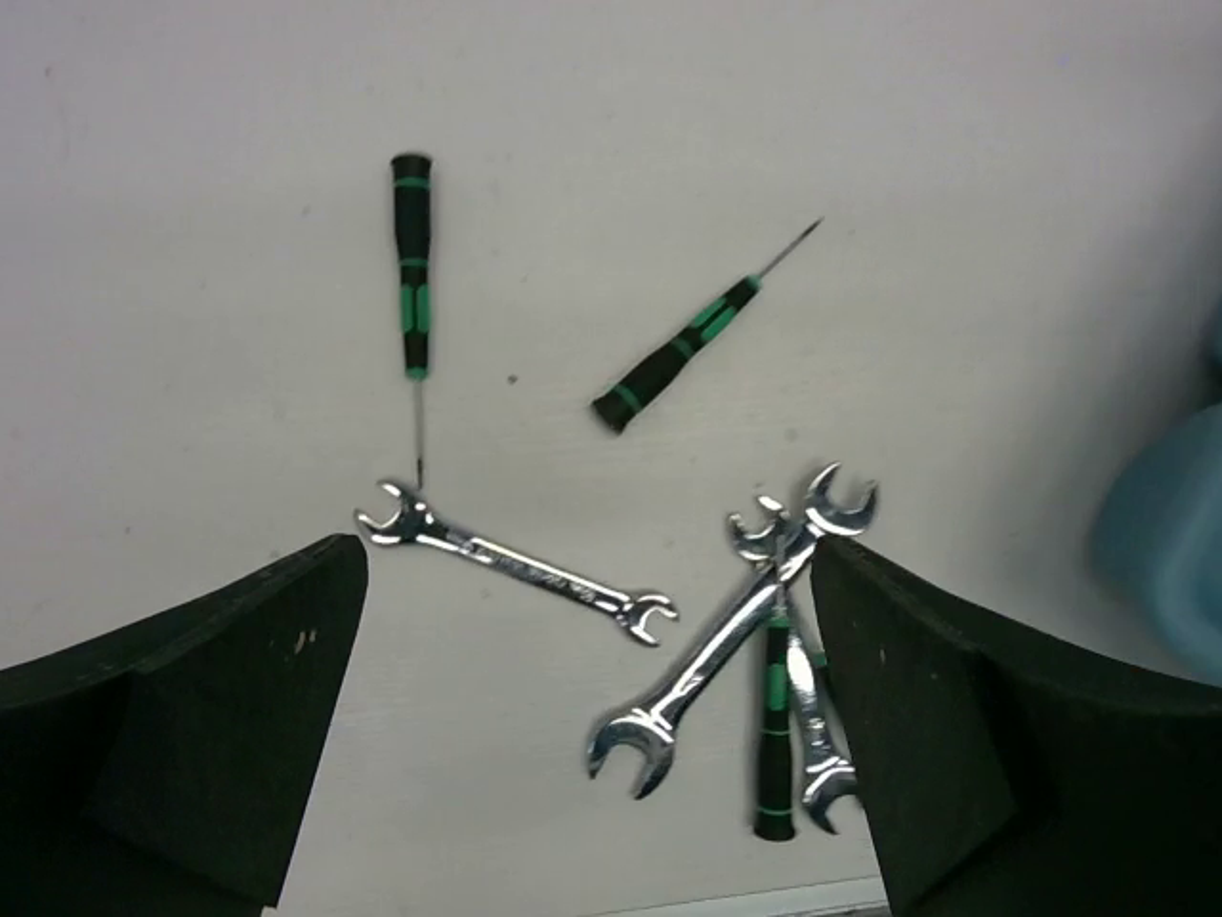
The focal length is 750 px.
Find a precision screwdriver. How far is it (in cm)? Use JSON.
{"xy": [646, 381], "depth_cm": 33.5}
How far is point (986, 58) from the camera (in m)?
0.380
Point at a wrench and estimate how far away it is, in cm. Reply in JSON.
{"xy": [413, 524], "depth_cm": 32.7}
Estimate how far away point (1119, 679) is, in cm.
7.5
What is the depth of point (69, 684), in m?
0.075
